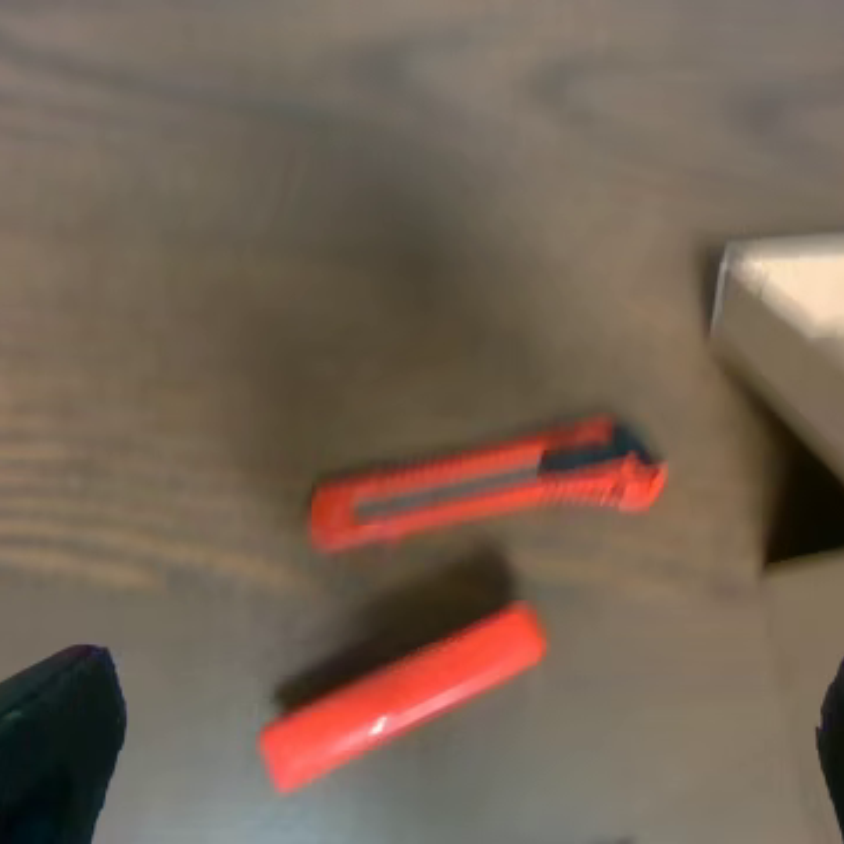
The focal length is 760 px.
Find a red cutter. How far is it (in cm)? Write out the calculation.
Position in the image: (584, 465)
Endpoints: (311, 504), (655, 458)
Apparent span = √((655 - 311)² + (504 - 458)²) = 347 px
True span ≈ 14.4 cm
Depth = focal length · true span / apparent span = 760 · 14.4 / 347 = 31.5 cm
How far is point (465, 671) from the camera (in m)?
0.261
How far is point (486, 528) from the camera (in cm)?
31.5
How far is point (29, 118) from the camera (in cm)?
33.8
